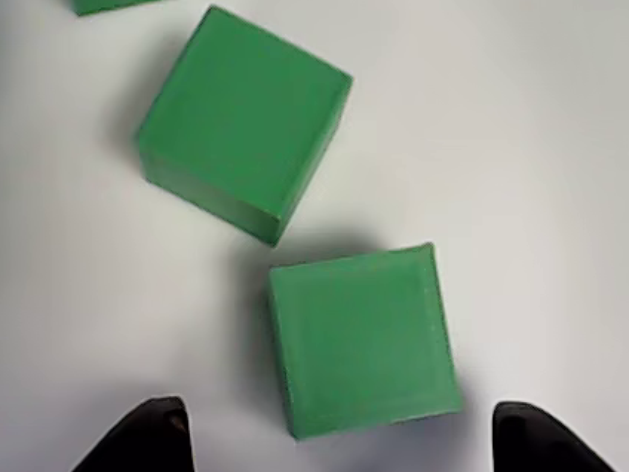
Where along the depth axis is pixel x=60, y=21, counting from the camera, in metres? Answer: 0.143 m.
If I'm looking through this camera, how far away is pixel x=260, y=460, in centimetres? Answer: 12.9 cm.
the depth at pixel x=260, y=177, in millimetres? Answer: 115 mm.
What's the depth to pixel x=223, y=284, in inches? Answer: 5.3 in.
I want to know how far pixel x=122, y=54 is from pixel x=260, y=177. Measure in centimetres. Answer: 4.7 cm.
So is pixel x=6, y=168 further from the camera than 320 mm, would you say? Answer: Nope.
